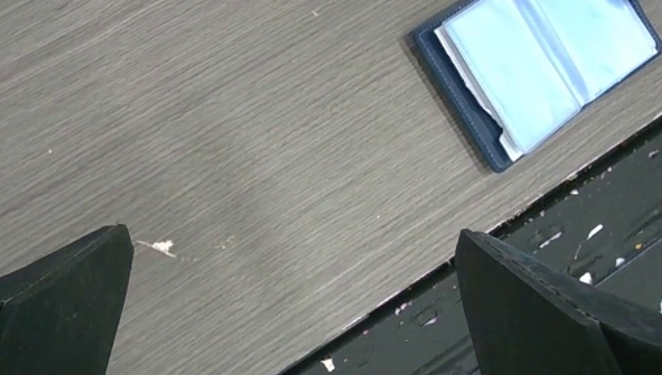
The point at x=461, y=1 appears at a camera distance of thirty-six centimetres.
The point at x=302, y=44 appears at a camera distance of thirty-four centimetres.
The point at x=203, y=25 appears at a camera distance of thirty-three centimetres.
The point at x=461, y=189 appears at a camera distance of thirty-six centimetres.
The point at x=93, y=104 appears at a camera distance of thirty-one centimetres.
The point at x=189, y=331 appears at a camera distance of thirty-two centimetres.
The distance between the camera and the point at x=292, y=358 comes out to thirty-four centimetres.
